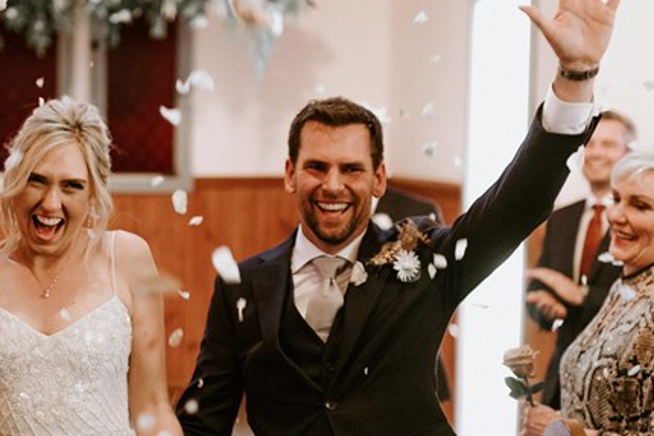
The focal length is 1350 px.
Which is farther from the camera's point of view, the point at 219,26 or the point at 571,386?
the point at 219,26

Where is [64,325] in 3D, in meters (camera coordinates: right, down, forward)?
(-0.49, 0.20, 2.49)

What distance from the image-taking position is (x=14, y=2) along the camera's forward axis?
740 centimetres

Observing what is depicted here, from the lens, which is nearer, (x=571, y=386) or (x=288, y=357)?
(x=288, y=357)

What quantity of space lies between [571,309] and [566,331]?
181 mm

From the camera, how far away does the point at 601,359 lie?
10.4 feet

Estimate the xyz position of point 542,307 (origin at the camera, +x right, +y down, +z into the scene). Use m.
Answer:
(0.69, 0.29, 4.50)

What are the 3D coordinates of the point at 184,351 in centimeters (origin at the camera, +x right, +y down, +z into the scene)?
(-87, 82, 817)

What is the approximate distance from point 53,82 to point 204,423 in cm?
588

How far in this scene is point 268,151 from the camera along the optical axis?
28.1 feet

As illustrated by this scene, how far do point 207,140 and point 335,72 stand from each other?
911mm

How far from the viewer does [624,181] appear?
335 centimetres

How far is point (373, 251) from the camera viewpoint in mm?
2730

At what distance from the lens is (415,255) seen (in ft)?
8.87

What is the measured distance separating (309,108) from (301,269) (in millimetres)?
324

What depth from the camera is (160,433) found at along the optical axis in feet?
8.26

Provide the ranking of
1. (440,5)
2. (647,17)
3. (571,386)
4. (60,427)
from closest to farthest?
(60,427) → (571,386) → (647,17) → (440,5)

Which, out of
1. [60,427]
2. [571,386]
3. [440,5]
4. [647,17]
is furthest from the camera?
[440,5]

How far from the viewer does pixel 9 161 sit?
250 cm

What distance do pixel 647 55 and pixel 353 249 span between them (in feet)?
8.35

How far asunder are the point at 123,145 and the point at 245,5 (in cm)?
134

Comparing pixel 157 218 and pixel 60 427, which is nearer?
pixel 60 427

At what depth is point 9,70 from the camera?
818 centimetres
